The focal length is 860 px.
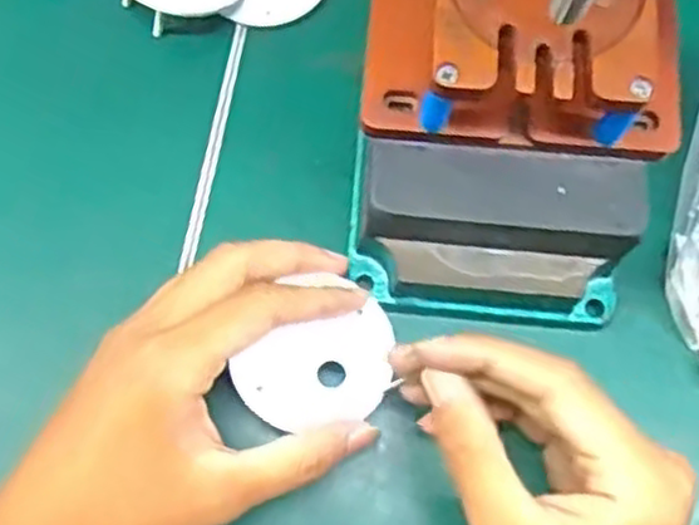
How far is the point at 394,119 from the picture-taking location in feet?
1.04

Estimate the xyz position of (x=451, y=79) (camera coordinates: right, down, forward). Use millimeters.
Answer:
(32, -59, 280)

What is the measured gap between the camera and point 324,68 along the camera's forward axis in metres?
0.40

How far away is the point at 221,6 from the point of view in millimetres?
390

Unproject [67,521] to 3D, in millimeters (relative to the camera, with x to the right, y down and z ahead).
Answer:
(-93, 86, 278)

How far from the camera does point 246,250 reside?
32.1cm

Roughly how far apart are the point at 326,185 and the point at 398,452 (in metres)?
0.12

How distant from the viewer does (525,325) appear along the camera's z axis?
358mm

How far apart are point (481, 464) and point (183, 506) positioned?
0.328 ft

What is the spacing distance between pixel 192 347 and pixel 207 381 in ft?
0.04

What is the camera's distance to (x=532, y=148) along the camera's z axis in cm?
31.6

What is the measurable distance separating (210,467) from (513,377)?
0.10 metres

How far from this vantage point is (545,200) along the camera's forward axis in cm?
31.9

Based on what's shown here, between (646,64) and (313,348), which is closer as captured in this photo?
(646,64)

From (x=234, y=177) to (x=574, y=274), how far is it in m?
0.15

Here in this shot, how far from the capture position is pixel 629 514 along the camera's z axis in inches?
10.47

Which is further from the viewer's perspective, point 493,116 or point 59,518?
point 493,116

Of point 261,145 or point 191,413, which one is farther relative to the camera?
point 261,145

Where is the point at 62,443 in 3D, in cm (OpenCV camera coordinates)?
(-9.9, 6.3, 29.0)

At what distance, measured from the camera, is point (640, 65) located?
0.927 feet

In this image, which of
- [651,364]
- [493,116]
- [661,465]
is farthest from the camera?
[651,364]

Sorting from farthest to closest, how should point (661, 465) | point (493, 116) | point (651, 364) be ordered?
point (651, 364)
point (493, 116)
point (661, 465)

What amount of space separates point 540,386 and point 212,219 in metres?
0.16
